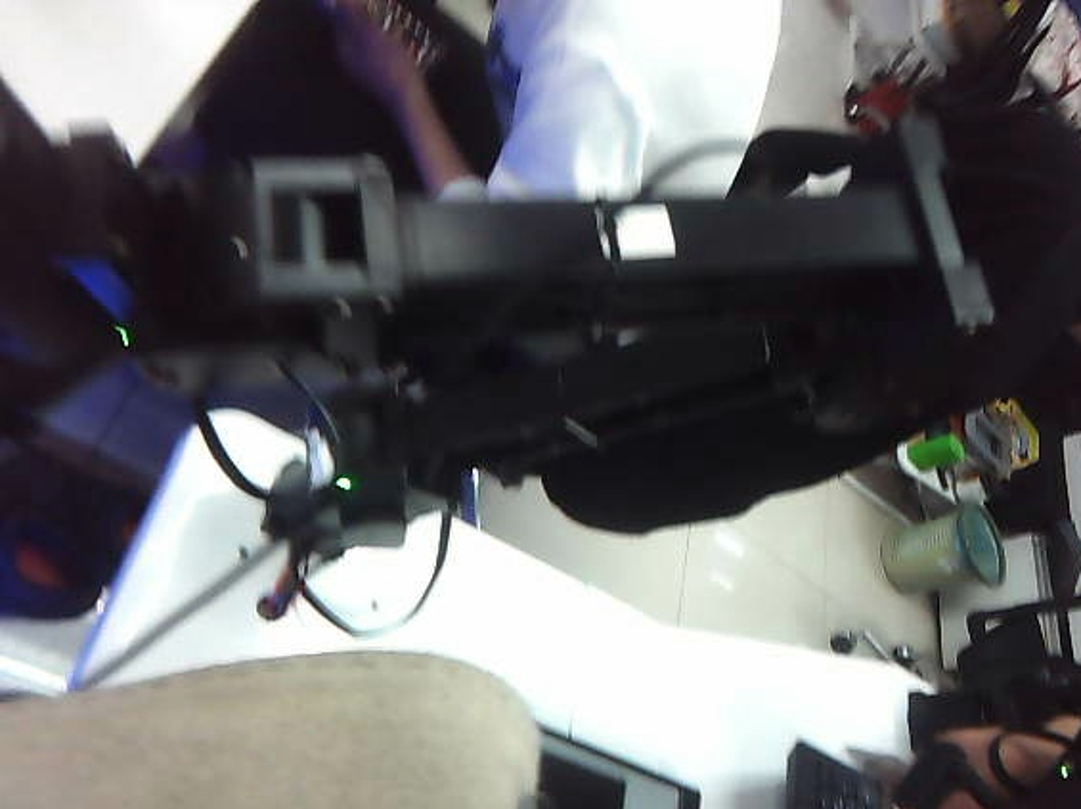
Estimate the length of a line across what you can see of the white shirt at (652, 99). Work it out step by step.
Real size ≈ 27.6 cm
Endpoints: (498, 99), (762, 99)
Size in the image = 762 − 498 = 264 px
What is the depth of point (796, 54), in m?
3.77
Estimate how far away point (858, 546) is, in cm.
283.2
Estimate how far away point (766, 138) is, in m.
1.27
